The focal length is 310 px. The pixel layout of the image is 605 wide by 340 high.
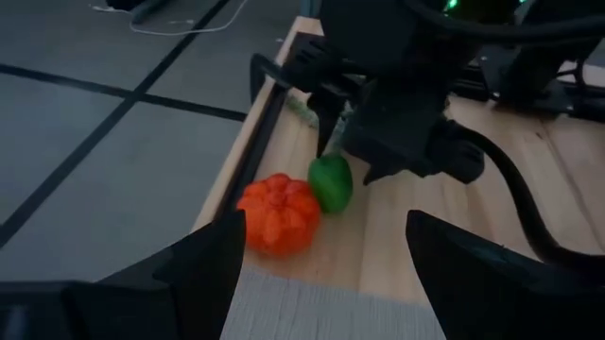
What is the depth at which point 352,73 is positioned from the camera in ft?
0.83

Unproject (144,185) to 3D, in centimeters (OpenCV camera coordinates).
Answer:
(-69.3, 5.5, 131.6)

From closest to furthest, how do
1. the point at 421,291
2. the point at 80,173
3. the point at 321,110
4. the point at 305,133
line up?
the point at 321,110
the point at 421,291
the point at 305,133
the point at 80,173

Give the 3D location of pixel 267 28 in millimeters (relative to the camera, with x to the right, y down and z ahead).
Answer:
(-281, -1081, 2286)

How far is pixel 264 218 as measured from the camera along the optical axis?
260 millimetres

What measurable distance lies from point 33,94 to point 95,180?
796 millimetres

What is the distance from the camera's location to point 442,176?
37.6 cm

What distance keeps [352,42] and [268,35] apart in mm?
2297

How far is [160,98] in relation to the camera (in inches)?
66.39

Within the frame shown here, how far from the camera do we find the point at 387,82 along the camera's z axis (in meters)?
0.20

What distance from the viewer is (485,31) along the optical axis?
0.14m

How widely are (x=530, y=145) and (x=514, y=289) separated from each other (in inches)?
18.06

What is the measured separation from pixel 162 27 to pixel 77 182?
1.42 m

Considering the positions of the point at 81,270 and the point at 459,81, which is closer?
the point at 459,81

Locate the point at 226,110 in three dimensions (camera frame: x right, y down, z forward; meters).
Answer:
(-0.425, -0.337, 1.665)

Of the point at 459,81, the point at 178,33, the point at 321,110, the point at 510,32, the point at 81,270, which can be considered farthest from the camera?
the point at 178,33

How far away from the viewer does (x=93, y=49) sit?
1964 millimetres

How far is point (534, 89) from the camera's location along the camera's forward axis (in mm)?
455

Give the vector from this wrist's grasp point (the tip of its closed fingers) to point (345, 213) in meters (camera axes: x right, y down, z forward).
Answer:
(0.034, 0.025, 0.221)

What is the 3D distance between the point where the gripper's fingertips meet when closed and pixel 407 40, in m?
0.09

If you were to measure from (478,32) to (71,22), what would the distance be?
9.378 ft

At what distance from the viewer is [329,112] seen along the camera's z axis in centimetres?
26.1

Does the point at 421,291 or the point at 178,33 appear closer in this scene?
the point at 421,291

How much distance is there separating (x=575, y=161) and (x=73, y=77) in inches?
88.58

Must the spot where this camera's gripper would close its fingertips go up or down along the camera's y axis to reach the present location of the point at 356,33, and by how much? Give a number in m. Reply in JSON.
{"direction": "up", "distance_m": 0.086}

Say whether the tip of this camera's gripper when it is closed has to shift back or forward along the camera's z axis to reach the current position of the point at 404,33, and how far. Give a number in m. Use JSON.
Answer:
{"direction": "forward", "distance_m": 0.023}

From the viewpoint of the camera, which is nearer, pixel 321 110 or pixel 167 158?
pixel 321 110
